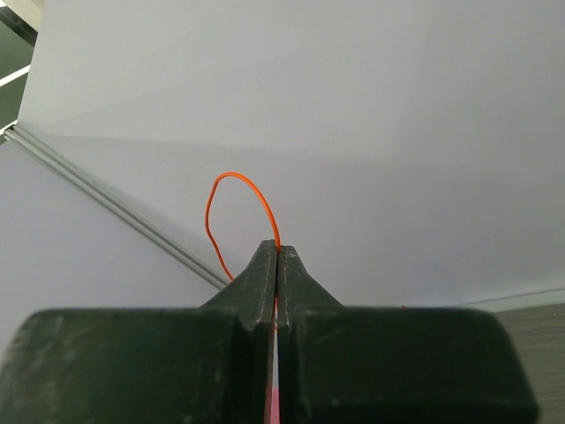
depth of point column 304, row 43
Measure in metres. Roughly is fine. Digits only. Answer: 0.46
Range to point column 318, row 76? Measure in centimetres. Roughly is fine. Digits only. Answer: 48
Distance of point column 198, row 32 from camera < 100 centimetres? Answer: Yes.
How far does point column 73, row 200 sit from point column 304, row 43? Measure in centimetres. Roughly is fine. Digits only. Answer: 68
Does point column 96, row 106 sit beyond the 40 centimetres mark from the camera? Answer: Yes.
